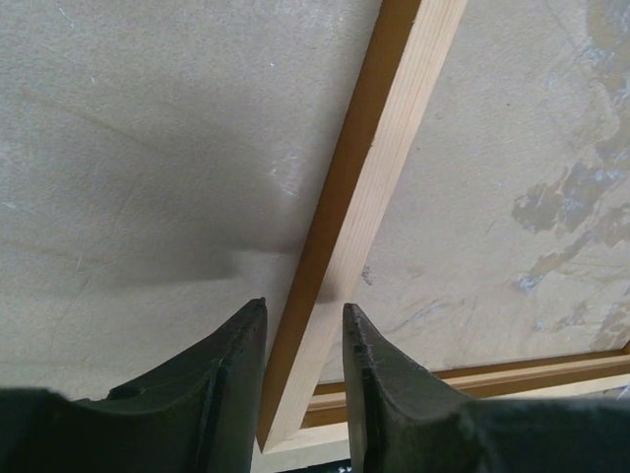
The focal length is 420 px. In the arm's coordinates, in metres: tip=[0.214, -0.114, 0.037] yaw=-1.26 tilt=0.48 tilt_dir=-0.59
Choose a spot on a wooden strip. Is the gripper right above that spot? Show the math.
Wooden strip: at (414, 29)
Spot straight below the gripper: (284, 272)
Offset right in the picture ≈ 0.035 m
Offset up in the picture ≈ 0.087 m
Picture right, in the arm's axes = (cos(yaw), sin(yaw)) = (cos(-1.26), sin(-1.26)) = (0.306, -0.952)
Picture up, in the arm's axes = (-sin(yaw), cos(yaw)) = (0.952, 0.306)
Move = offset right × picture right + offset up × picture up = 0.035 × (0.306, -0.952) + 0.087 × (0.952, 0.306) = (0.094, -0.007) m
Goal = tip + move = (0.214, -0.114) + (0.094, -0.007) = (0.308, -0.121) m
Distance to move = √(0.094² + (-0.007)²) = 0.094 m
Lined up (within 0.02 m)? 0.094 ≥ 0.02, so no
